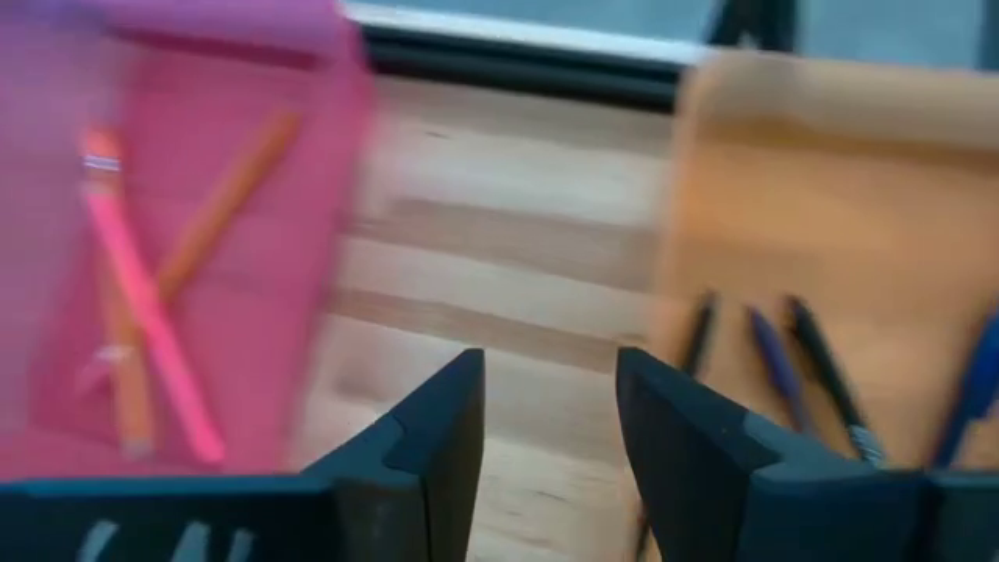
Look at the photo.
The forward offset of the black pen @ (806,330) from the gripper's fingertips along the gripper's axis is 12 cm.
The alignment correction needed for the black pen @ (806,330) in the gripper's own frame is 13 cm right and 5 cm down.
